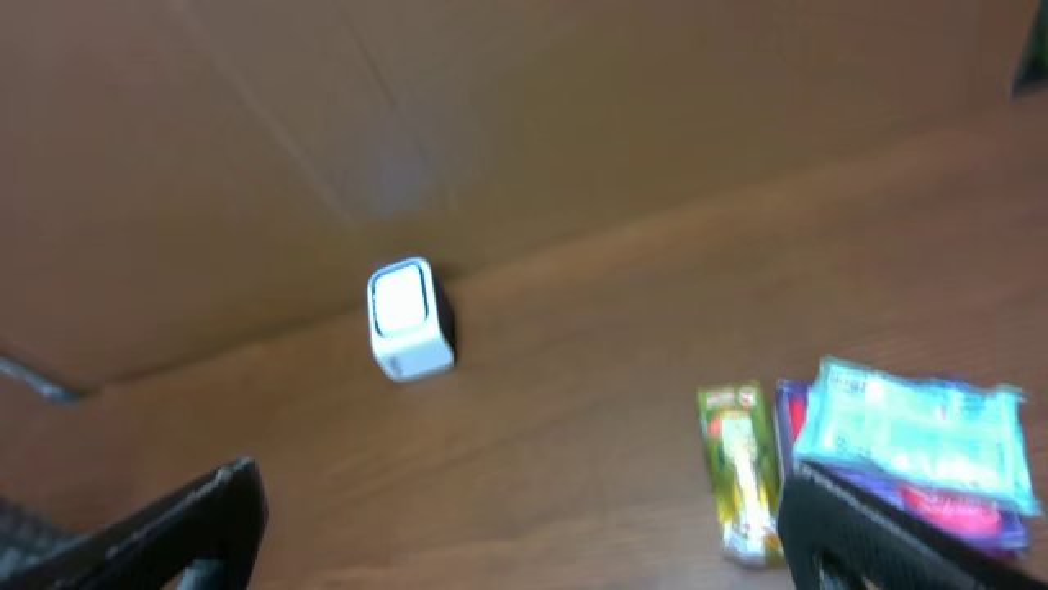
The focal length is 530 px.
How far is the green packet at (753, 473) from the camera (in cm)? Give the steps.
Real size ≈ 5.0 cm
Edge pixels: (712, 481), (776, 469)
Size in pixels = √((776 − 712)² + (481 − 469)²) = 65 px
Depth = focal length × real size / size in pixels = 530 × 5.0 / 65 = 40.8 cm
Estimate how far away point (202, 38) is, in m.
0.533
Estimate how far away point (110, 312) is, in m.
0.807
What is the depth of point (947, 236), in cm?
52.8
